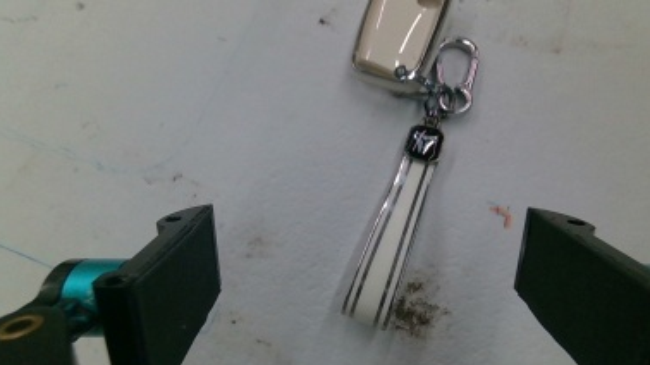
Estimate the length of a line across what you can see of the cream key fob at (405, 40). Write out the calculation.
True size ≈ 4.0 cm
Opposite edges: (361, 25), (437, 51)
Size in pixels = √((437 - 361)² + (51 - 25)²) = 80 px
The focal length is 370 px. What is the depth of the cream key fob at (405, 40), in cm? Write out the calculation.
Depth = focal length × true size / size in pixels = 370 × 4.0 / 80 = 18.5 cm
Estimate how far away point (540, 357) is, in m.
0.142
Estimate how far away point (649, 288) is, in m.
0.063
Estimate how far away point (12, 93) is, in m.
0.214
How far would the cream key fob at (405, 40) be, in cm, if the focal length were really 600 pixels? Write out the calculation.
Depth = focal length × true size / size in pixels = 600 × 4.0 / 80 = 30.0 cm
